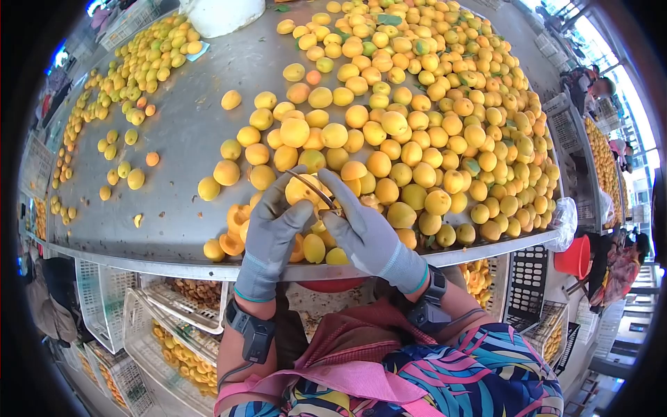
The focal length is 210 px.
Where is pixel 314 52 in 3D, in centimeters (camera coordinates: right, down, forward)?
(-6.7, -38.0, 38.9)

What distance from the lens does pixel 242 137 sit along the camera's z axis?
1.133 feet

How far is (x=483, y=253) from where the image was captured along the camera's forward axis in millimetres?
367

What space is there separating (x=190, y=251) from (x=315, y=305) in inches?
20.44

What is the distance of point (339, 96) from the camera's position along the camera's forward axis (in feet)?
1.243

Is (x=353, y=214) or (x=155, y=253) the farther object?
(x=155, y=253)

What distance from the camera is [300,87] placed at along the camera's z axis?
0.365 metres

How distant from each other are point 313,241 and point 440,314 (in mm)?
212

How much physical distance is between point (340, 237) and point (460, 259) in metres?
0.259

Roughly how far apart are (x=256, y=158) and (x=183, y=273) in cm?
25.0

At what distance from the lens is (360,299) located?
29.95 inches

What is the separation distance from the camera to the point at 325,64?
38.8 centimetres

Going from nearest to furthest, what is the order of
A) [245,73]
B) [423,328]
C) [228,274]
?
[423,328] → [228,274] → [245,73]

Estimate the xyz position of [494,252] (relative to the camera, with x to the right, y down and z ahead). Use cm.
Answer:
(32.8, 7.9, 37.3)

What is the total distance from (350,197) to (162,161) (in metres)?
0.445

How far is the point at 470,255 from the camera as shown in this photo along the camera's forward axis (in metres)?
0.359

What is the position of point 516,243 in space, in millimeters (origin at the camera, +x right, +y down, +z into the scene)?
(413, 66, 381)

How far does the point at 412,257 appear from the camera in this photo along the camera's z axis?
26.3 cm

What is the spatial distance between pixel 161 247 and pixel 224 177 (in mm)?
232

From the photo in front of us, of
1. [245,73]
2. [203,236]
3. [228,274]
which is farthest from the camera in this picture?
[245,73]

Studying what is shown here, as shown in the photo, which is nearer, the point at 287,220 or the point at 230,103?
the point at 287,220

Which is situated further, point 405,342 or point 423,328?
point 405,342

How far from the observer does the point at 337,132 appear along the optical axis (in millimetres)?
336
